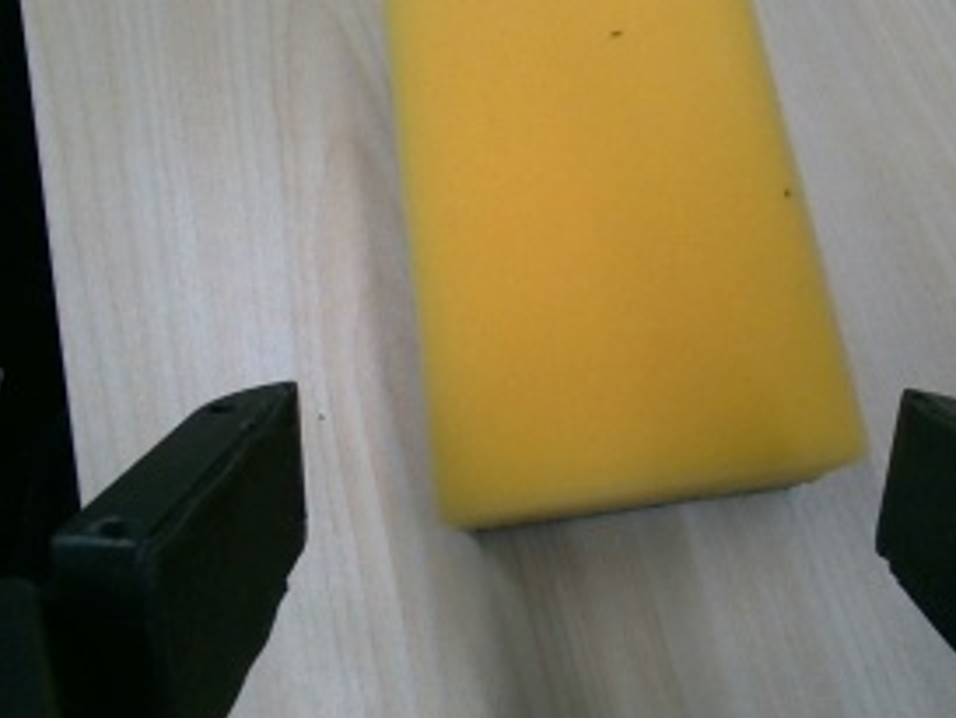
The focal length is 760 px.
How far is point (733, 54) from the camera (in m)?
0.137
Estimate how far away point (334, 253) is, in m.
0.169
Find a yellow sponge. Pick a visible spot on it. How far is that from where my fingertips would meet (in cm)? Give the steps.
Where the fingertips would meet: pixel (577, 411), depth ≈ 11.2 cm
Yellow sponge: pixel (639, 383), depth ≈ 12.4 cm
Forward = object depth − fingertip depth = 12.4 − 11.2 = 1.2 cm
Right of the fingertips ≈ 1.1 cm
Down from the fingertips ≈ -0.4 cm
Straight-line distance = √(forward² + right² + down²) = √(1.2² + 1.1² + (-0.4)²) = 1.7 cm
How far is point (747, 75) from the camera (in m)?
0.136
